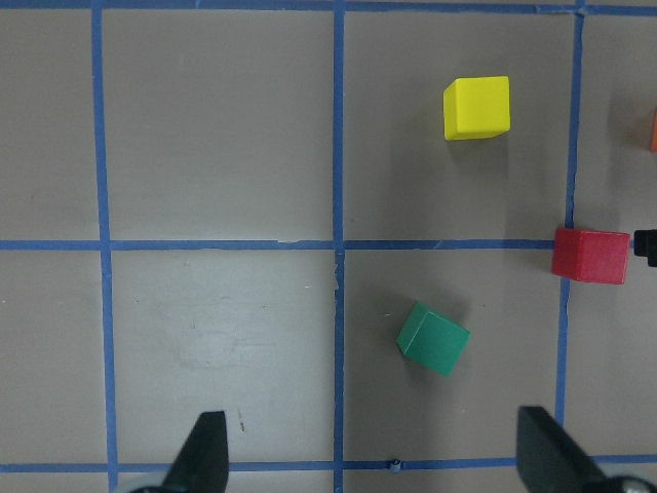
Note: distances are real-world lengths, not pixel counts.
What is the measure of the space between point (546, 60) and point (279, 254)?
33.7 cm

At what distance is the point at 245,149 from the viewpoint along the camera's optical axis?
1.586 ft

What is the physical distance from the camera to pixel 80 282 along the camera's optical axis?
0.49m

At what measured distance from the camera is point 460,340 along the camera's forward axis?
0.45 m

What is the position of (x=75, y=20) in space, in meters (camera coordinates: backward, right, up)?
(-0.467, -0.252, 0.225)

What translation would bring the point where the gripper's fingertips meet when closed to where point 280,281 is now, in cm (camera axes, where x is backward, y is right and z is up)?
(-33.6, -6.5, 2.3)

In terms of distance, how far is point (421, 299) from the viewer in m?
0.50

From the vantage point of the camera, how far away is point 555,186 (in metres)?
0.50

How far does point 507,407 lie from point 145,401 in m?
0.39

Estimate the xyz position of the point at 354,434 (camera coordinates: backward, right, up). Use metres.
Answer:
(-0.512, 0.025, -0.201)

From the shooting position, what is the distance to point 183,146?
48.1 cm

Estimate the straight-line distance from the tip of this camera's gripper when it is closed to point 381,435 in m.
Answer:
0.38

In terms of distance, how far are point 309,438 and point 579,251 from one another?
334 millimetres

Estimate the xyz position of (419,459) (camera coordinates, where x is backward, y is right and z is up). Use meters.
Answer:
(-0.517, 0.096, -0.229)

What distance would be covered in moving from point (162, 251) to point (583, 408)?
480mm

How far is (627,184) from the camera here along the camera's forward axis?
49.8 centimetres

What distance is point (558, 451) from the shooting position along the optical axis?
118mm

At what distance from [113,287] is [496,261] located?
1.310 feet

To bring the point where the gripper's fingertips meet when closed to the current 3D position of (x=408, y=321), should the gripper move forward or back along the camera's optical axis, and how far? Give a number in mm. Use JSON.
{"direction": "forward", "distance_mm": 328}

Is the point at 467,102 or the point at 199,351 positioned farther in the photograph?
the point at 199,351

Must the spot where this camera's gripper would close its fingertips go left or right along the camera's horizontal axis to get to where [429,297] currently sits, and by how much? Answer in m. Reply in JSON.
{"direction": "right", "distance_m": 0.091}

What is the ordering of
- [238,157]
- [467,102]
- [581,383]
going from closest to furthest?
[467,102] → [238,157] → [581,383]

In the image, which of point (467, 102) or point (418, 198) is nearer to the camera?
point (467, 102)

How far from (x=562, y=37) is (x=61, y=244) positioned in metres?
0.55

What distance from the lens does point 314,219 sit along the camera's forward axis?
49.1cm

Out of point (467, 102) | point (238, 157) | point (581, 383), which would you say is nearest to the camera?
point (467, 102)
